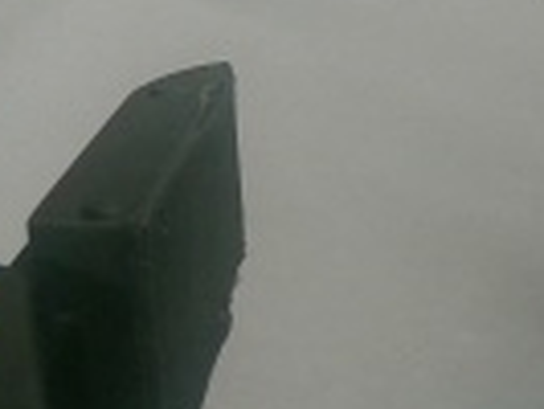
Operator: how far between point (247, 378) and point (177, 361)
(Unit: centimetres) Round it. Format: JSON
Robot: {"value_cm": 6}
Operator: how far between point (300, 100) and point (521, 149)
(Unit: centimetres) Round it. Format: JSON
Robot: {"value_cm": 4}
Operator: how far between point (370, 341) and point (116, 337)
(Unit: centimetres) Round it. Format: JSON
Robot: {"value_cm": 7}
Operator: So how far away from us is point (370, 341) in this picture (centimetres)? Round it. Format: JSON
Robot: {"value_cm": 14}
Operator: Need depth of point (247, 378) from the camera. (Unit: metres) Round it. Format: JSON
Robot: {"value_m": 0.15}
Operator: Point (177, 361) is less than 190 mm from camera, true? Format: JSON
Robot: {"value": true}
